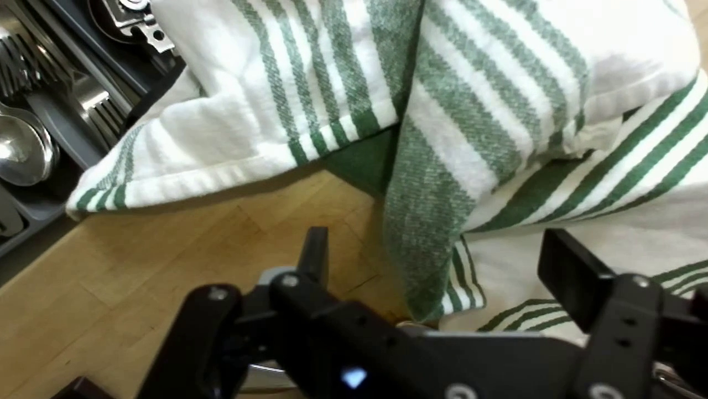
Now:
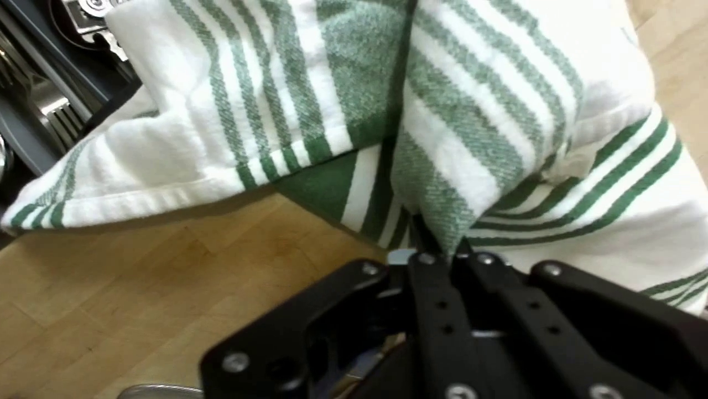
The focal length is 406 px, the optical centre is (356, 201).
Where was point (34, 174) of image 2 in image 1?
[80, 167]
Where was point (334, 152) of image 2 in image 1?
[381, 125]
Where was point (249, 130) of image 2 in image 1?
[299, 106]
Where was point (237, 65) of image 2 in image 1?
[286, 42]
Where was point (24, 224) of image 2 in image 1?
[89, 206]
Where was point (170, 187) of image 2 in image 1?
[225, 164]
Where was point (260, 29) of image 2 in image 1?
[307, 5]
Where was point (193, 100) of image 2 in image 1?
[247, 78]
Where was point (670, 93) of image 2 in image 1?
out of view
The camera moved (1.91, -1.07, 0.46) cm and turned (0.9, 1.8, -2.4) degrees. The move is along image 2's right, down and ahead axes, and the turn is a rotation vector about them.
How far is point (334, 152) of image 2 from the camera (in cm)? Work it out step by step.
In image 1: (381, 125)
Lens distortion: small
With the camera's turn undone = (381, 125) rotated by (-0.9, -1.8, 2.4) degrees = (371, 133)
Parallax in x = 371 - 334 = 37 px
Pixels from centre = 371 - 356 = 15 px
Depth = (focal length * move right - pixels from centre * move ahead) / parallax = (406 * 1.91 - 15 * 0.46) / 37 = (775.46 - 6.9) / 37 = 768.56 / 37 = 20.8 cm
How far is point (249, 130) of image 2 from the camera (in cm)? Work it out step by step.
In image 1: (299, 106)
Lens distortion: small
With the camera's turn undone = (299, 106) rotated by (-0.9, -1.8, 2.4) degrees = (290, 110)
Parallax in x = 290 - 249 = 41 px
Pixels from centre = 290 - 356 = -66 px
Depth = (focal length * move right - pixels from centre * move ahead) / parallax = (406 * 1.91 - (-66) * 0.46) / 41 = (775.46 - (-30.36)) / 41 = 805.82 / 41 = 19.7 cm
